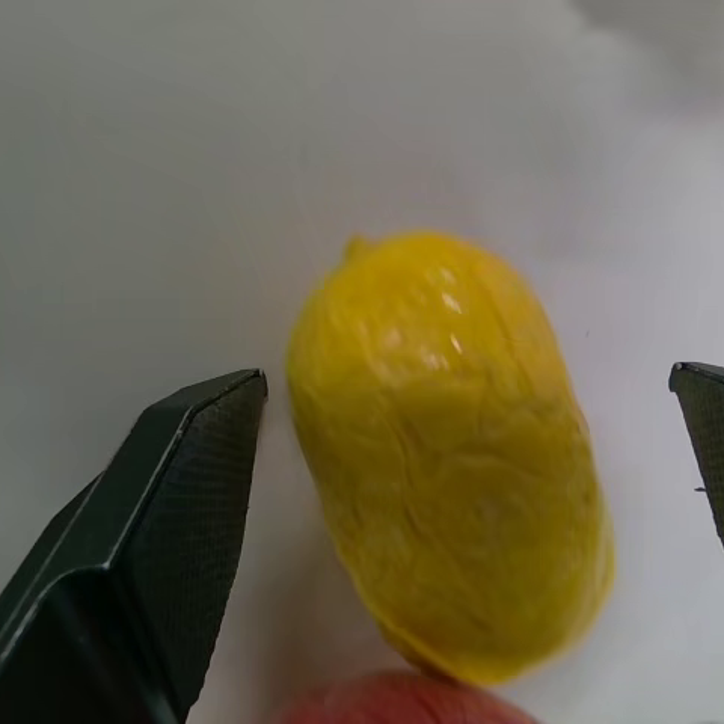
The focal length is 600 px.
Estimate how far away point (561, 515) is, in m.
0.087
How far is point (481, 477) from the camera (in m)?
0.081
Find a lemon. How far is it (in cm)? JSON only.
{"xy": [439, 421], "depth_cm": 7.9}
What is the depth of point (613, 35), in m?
0.160
